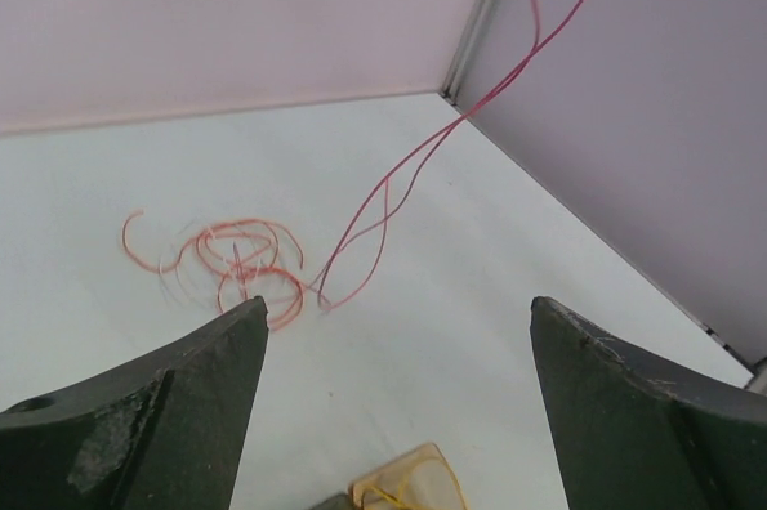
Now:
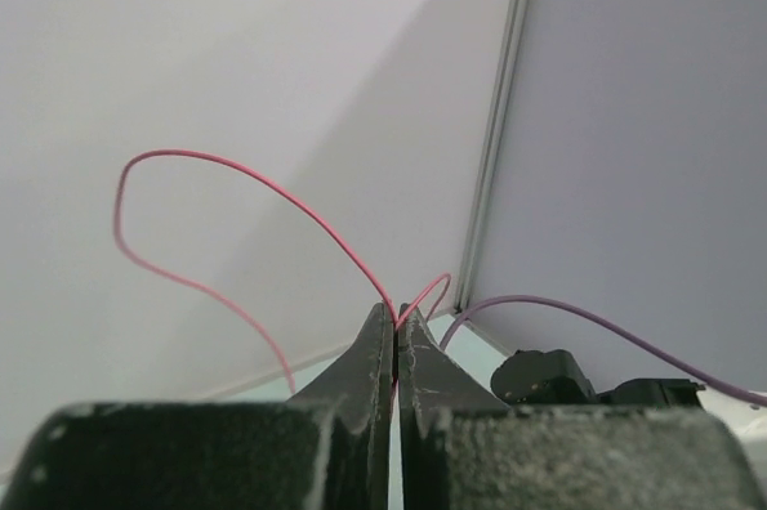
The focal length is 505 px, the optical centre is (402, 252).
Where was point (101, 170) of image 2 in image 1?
out of view
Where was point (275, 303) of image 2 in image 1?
[224, 0]
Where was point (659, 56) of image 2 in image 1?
out of view
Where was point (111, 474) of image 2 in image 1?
on the gripper
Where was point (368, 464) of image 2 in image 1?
on the gripper
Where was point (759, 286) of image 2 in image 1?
out of view
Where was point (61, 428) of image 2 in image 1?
on the gripper
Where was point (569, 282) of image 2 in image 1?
[599, 61]
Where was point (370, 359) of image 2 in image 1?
on the gripper
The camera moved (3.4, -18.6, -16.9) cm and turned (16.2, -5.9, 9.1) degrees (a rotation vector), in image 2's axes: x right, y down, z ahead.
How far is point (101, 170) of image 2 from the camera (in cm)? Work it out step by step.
In image 1: out of view, so can't triangulate
Depth by eye ≈ 63.5 cm
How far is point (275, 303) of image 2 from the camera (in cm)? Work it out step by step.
In image 1: (224, 0)
Lens distortion: small
With the camera's turn undone = (224, 0) rotated by (-16.2, 5.9, -9.1) degrees = (270, 187)
Shift in y = 187 - 303 = -116 px
Pixels from centre = 187 - 252 = -65 px
Depth = (focal length * move down - pixels from centre * move ahead) / shift = (505 * (-18.6) - (-65) * (-16.9)) / (-116) = (-9393 - 1098.5) / (-116) = -10491.5 / (-116) = 90.4 cm
